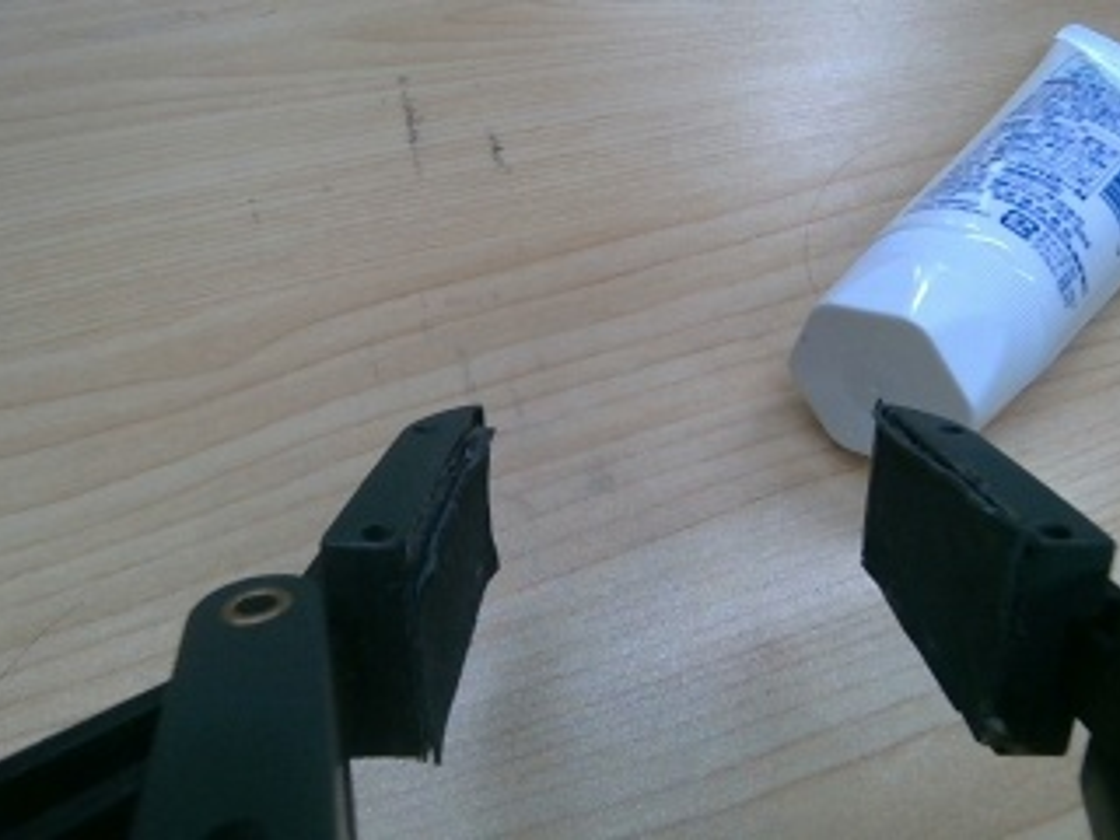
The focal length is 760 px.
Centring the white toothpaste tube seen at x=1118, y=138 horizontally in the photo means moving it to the left.
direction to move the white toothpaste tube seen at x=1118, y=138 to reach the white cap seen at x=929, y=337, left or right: left
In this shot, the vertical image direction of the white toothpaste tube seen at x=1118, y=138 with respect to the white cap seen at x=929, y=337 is up.
